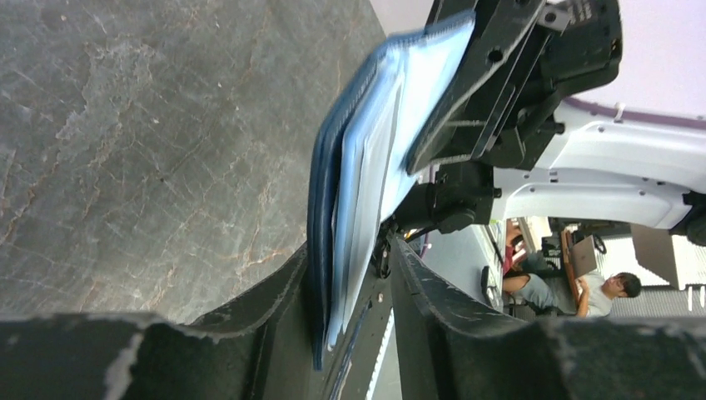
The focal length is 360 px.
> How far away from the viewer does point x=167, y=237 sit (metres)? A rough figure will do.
0.25 metres
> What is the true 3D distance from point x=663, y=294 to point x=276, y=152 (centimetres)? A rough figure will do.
490 centimetres
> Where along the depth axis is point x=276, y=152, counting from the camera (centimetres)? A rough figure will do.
35 centimetres
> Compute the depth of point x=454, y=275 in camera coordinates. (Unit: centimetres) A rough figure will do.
70 centimetres
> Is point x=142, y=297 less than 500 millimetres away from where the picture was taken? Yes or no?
yes
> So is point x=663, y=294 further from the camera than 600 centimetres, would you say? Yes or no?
no
